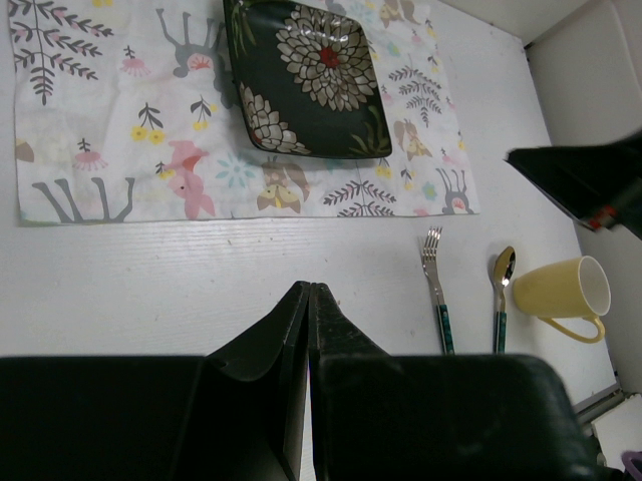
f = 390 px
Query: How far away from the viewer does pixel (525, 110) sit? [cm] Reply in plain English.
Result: Measured from the camera, pixel (525, 110) is 74.7 centimetres away.
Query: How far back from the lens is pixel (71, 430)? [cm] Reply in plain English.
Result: Pixel (71, 430) has a depth from the camera of 3.0 centimetres.
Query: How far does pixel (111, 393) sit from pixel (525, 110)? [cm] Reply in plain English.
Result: Between pixel (525, 110) and pixel (111, 393), the distance is 86.5 centimetres.
